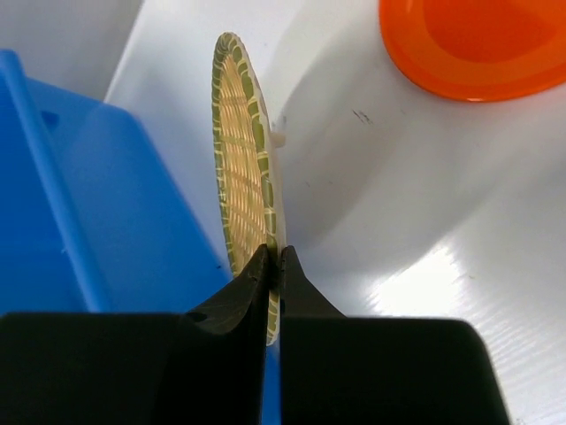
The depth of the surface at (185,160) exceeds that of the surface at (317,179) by 4 in.
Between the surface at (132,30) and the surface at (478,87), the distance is 18 in.
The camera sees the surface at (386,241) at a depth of 10 in.
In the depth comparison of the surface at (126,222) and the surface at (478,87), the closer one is the surface at (478,87).
